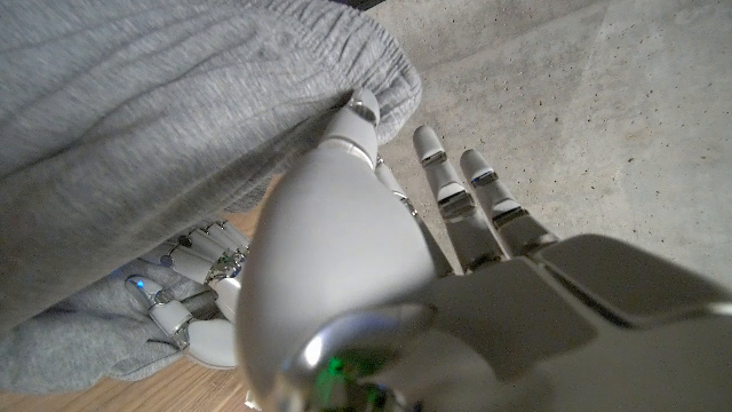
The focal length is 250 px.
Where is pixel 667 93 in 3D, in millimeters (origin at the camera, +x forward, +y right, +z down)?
(610, 722, -275)

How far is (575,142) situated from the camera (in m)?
0.677

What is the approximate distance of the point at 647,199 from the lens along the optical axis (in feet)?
2.150

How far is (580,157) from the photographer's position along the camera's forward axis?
2.232ft

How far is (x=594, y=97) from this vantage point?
2.135ft

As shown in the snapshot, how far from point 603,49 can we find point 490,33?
0.270 m

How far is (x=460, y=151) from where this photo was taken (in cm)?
75.7

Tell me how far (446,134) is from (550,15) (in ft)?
1.165

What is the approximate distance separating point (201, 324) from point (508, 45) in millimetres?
869

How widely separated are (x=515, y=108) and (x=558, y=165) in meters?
0.187

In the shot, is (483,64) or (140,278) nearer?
(140,278)

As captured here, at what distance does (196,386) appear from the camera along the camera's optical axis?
267 millimetres

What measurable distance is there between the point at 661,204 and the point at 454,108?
570mm

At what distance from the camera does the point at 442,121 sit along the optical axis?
75.7 centimetres

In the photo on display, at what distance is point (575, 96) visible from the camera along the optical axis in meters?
0.661

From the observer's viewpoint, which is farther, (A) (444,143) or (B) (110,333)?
(A) (444,143)

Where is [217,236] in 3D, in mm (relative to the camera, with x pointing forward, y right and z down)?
(289, -170, 19)

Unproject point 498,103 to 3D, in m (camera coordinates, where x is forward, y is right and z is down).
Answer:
(0.711, 0.368, -0.295)

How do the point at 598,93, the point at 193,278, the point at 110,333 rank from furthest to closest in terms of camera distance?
the point at 598,93 → the point at 193,278 → the point at 110,333

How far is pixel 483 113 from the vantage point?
0.725 meters

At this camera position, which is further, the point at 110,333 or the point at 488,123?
the point at 488,123

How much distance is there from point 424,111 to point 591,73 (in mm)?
417

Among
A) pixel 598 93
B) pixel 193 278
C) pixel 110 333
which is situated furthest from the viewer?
pixel 598 93
